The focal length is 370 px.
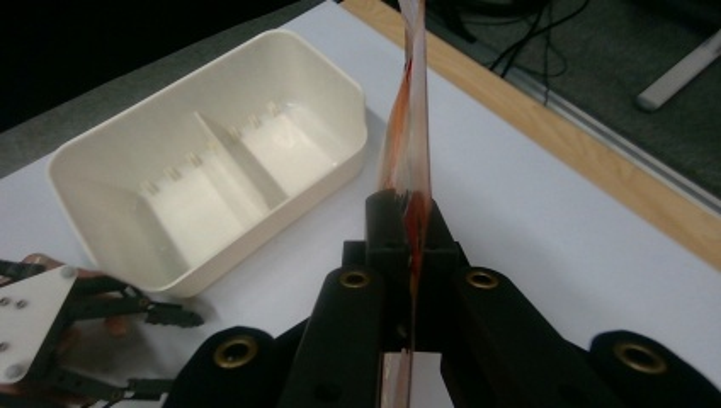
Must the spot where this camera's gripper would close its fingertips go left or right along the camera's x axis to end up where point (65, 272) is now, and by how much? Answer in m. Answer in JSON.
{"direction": "left", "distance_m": 0.188}

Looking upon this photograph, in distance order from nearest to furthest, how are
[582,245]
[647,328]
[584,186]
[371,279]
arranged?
[371,279]
[647,328]
[582,245]
[584,186]

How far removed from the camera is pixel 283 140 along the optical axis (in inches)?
15.73

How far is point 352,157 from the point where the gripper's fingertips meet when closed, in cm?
21.8

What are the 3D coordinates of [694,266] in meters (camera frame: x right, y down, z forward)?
(0.287, 0.054, 0.314)

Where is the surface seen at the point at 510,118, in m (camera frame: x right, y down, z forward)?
(0.174, -0.098, 0.424)

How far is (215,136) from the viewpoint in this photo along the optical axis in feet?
1.13

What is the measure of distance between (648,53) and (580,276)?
1403 millimetres

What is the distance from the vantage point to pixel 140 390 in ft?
0.82

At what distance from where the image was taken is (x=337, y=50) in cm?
46.5

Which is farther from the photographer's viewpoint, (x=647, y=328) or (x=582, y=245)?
(x=582, y=245)

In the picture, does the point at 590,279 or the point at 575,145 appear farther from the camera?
the point at 575,145

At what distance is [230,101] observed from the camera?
364mm

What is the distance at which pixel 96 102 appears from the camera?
1.32m

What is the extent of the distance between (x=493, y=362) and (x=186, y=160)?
38.4cm

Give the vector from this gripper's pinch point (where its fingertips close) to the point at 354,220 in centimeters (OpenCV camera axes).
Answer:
(-1.4, 0.9, 23.9)

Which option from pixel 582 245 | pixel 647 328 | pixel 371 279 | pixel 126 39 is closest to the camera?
pixel 371 279

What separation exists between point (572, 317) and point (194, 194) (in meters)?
0.36

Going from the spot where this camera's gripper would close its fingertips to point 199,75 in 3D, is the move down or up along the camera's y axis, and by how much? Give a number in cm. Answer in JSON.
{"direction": "up", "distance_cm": 12.0}

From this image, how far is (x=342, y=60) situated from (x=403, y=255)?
0.42 m

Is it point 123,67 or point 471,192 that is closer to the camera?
point 471,192

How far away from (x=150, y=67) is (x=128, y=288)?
1401 millimetres

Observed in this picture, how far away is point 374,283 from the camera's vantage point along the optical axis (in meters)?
0.07

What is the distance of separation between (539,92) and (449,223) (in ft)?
3.58

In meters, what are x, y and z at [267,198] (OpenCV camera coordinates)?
(-0.087, -0.005, 0.352)

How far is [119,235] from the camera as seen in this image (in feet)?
1.05

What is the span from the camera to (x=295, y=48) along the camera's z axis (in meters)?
0.35
